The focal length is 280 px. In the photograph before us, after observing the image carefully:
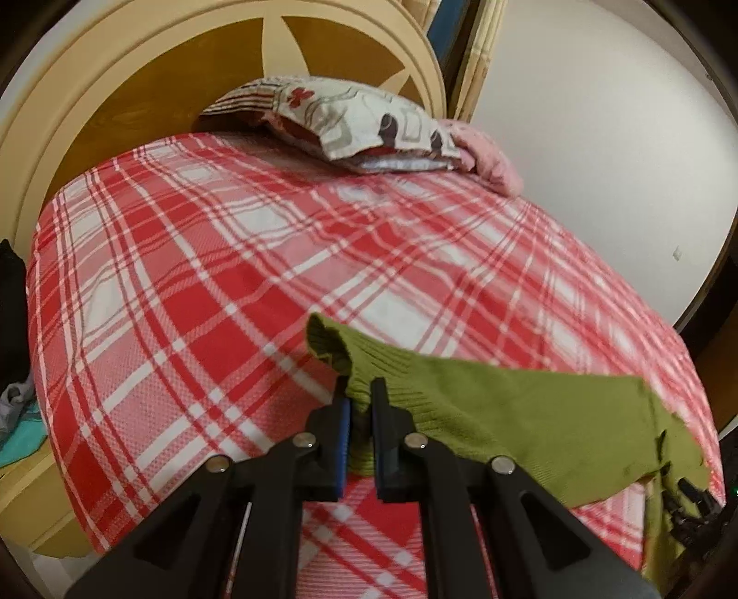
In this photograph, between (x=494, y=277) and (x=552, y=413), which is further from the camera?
(x=494, y=277)

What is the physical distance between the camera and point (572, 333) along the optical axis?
0.954 ft

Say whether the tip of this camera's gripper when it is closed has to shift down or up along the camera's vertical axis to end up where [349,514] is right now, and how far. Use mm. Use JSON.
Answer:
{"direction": "down", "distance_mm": 59}

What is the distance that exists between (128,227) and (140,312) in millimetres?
125

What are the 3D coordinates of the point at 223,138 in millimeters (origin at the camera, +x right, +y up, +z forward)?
(-278, 353, 439)

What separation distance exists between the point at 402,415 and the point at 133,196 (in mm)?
360

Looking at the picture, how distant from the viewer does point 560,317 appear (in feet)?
1.029

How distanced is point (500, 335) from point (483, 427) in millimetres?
105

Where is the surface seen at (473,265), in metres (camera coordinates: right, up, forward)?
(0.136, 0.058, 0.316)

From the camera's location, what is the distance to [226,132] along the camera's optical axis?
1.535 feet

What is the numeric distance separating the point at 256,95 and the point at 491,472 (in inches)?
22.74

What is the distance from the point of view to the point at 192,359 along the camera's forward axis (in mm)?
136

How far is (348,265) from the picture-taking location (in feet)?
0.755

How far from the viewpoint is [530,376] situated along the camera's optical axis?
0.623ft

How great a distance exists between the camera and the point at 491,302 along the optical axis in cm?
25.9

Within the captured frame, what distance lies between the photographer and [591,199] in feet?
4.278

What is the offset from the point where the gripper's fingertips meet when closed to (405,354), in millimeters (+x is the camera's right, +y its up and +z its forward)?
(27, 10, 36)

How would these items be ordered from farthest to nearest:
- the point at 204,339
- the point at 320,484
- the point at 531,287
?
the point at 531,287 → the point at 204,339 → the point at 320,484

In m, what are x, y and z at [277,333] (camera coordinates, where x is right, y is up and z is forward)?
(-0.050, -0.012, 0.164)

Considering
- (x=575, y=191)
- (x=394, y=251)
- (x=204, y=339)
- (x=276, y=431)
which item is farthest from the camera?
(x=575, y=191)

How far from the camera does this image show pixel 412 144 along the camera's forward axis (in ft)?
1.611

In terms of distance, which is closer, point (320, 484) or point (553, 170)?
point (320, 484)

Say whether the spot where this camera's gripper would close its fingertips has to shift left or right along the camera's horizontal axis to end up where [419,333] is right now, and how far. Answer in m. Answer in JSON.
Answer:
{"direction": "right", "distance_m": 0.042}

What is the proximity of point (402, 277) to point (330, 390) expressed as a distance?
0.421ft

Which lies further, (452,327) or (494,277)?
(494,277)

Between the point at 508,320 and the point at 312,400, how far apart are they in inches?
7.88

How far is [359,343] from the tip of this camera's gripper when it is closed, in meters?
0.022
